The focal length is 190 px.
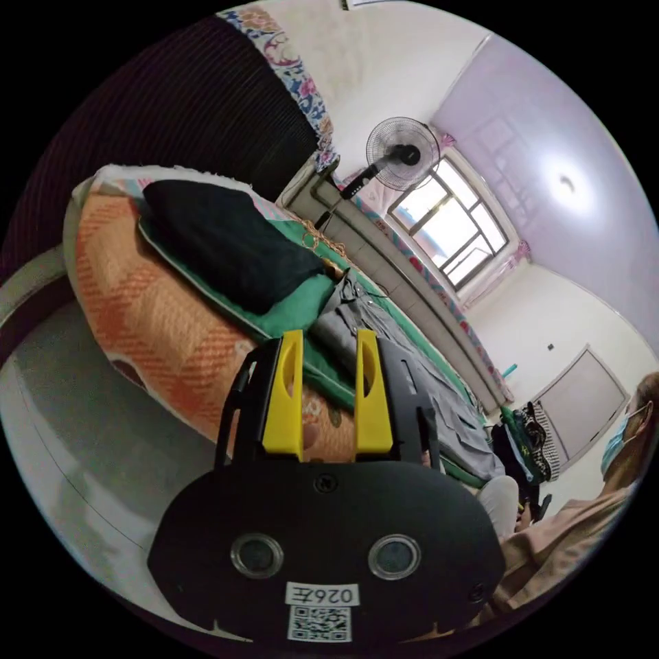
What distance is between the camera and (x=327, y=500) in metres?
0.04

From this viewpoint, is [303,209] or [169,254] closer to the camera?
[169,254]

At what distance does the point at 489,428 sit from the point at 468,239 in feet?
10.87

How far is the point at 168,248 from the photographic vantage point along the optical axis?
0.629 ft

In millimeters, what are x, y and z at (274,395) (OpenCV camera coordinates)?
(-24, 26, 79)

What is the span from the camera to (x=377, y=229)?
128.5cm

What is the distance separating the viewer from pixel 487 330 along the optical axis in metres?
2.70

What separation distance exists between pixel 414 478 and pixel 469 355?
2.10m

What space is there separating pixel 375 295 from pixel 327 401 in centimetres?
59.0

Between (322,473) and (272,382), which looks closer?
(322,473)

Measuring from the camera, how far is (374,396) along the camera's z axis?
79 mm

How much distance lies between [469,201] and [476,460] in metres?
3.83

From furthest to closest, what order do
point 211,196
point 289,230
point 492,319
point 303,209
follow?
1. point 492,319
2. point 303,209
3. point 289,230
4. point 211,196

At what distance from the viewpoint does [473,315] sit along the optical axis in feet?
9.99

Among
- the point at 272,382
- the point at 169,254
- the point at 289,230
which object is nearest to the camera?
the point at 272,382

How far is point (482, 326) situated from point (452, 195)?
2.33 metres

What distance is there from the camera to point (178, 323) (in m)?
0.17

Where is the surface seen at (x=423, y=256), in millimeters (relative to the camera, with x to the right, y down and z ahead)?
(1531, -1298, 2852)

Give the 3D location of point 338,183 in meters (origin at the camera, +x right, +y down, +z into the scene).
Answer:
(0.054, -1.099, 1.160)

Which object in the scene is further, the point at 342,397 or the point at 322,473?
the point at 342,397

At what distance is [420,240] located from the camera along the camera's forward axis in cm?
290.3

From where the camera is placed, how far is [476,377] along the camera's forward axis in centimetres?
175.1

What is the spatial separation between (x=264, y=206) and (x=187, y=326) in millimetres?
617
